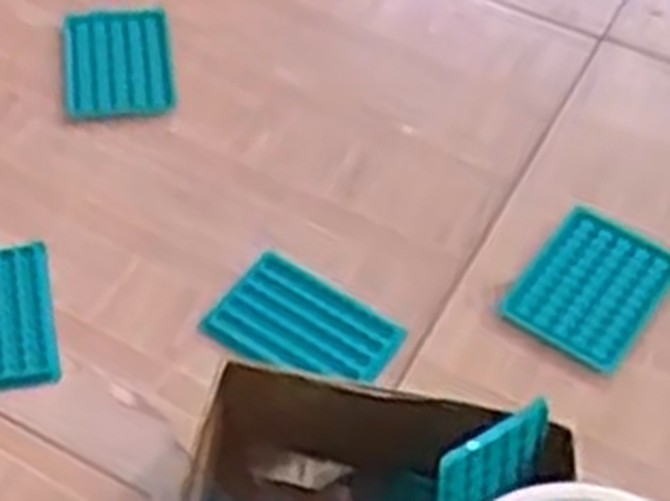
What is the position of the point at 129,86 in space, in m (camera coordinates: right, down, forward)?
(-0.179, -0.143, 1.161)

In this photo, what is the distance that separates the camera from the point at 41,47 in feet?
3.88

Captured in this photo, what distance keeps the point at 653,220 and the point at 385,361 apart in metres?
0.26

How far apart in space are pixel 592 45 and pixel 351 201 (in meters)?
0.31

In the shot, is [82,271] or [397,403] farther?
[82,271]

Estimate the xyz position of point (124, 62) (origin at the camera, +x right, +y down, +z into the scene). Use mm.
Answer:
(-186, -166, 1176)

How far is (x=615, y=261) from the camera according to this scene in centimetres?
109.4

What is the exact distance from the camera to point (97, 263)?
3.466 ft

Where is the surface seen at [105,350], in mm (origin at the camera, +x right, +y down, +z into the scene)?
(-172, 76, 1005)

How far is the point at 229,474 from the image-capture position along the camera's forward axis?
2.936ft

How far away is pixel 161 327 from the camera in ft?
3.34

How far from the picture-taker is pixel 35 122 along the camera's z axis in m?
1.14

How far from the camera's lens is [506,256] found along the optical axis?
108.8cm

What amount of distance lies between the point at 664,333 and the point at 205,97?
0.42 metres

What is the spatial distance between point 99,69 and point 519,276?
1.336 feet

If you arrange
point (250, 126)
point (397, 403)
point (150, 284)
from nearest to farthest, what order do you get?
point (397, 403), point (150, 284), point (250, 126)

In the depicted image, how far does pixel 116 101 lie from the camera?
116.3 cm

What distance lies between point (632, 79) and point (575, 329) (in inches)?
11.64

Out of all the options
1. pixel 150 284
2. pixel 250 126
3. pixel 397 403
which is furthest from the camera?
pixel 250 126

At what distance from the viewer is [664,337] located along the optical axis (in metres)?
1.05

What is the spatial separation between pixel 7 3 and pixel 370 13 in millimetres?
339

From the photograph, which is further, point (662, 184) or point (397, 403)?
point (662, 184)

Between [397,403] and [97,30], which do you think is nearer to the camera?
[397,403]
